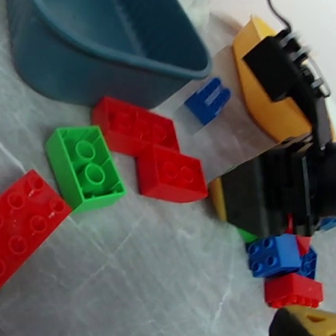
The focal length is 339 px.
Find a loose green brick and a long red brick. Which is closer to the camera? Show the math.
Loose green brick: at (85, 165), depth ≈ 20.0 cm
Long red brick: at (7, 230), depth ≈ 15.3 cm
Comparison: 15.3 < 20.0
Closer to the camera: long red brick
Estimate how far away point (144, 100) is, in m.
0.26
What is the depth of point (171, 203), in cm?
25.3
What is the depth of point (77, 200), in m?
0.18
